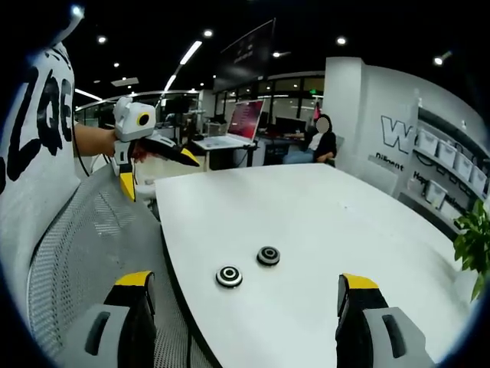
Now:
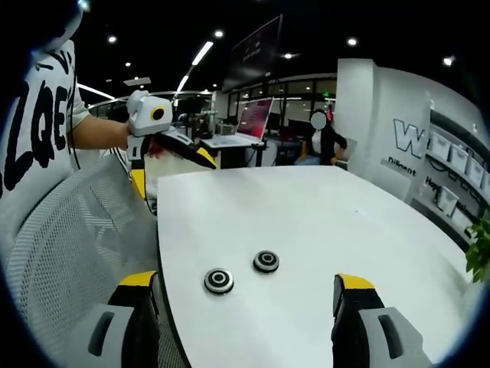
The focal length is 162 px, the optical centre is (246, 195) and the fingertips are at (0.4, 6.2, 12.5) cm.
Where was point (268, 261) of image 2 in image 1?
[270, 256]
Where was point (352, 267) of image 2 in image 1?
[346, 260]
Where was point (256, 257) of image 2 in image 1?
[260, 252]
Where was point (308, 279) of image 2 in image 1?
[307, 270]
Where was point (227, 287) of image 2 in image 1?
[237, 281]
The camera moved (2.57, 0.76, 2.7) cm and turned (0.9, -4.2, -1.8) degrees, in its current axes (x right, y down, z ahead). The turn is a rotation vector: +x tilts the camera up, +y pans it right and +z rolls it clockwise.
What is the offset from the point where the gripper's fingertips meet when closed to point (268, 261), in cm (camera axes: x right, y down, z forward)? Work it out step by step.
In image 1: (270, 256)
Lens distortion: too large to triangulate
Estimated depth ~ 24.7 cm
Right of the camera ~ 3.5 cm
Down from the camera ~ 10.8 cm
From the fingertips = (right, down, depth) - fingertips = (3.5, 10.8, 24.7) - (0.4, 6.2, 12.5) = (3.1, 4.6, 12.2) cm
Between the fingers? no
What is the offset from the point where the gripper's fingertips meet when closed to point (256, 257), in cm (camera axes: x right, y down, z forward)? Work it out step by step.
In image 1: (260, 252)
Lens distortion: small
Without the rotation = (260, 252) rotated by (-0.9, 4.2, 1.8) degrees = (270, 256)
Parallax in x = 270 - 256 = 14 px
Pixels from centre = 270 - 246 = 24 px
Depth = (focal length * move right - pixels from centre * move ahead) / parallax = (162 * 2.57 - 24 * 2.7) / 14 = (416.34 - 64.8) / 14 = 351.54 / 14 = 25.1 cm
Right of the camera ~ 1.7 cm
Down from the camera ~ 10.3 cm
From the fingertips = (right, down, depth) - fingertips = (1.7, 10.3, 25.1) - (0.4, 6.2, 12.5) = (1.3, 4.1, 12.6) cm
Between the fingers? no
